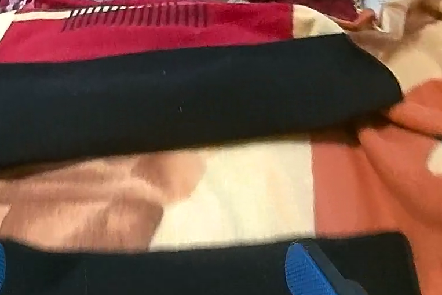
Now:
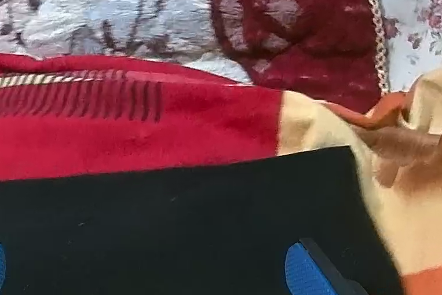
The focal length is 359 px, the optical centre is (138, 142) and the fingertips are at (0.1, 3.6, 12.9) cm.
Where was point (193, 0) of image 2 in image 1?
out of view
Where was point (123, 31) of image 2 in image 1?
out of view
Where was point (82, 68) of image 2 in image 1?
[140, 3]
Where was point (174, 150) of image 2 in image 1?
[221, 40]
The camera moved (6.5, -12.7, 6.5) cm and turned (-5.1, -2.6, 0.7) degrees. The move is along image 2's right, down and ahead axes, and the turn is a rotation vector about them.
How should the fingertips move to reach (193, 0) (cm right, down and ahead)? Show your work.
Match in image 1: out of view, so can't triangulate
Depth ≈ 27.4 cm
Right of the camera ≈ 4.5 cm
Down from the camera ≈ -11.6 cm
Offset = (right, down, depth) - fingertips = (4.5, -11.6, 27.4) - (0.1, 3.6, 12.9) = (4.4, -15.2, 14.5) cm
Between the fingers? no
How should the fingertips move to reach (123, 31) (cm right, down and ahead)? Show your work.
Match in image 1: out of view, so can't triangulate
Depth ≈ 30.4 cm
Right of the camera ≈ -1.3 cm
Down from the camera ≈ -9.8 cm
Offset = (right, down, depth) - fingertips = (-1.3, -9.8, 30.4) - (0.1, 3.6, 12.9) = (-1.4, -13.4, 17.5) cm
Between the fingers? no
